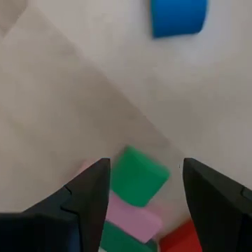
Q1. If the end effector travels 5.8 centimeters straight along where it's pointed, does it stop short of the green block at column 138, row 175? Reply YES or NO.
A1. NO.

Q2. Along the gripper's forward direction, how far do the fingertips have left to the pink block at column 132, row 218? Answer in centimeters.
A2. About 4.6 centimeters.

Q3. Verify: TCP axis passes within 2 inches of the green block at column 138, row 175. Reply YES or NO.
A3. YES.

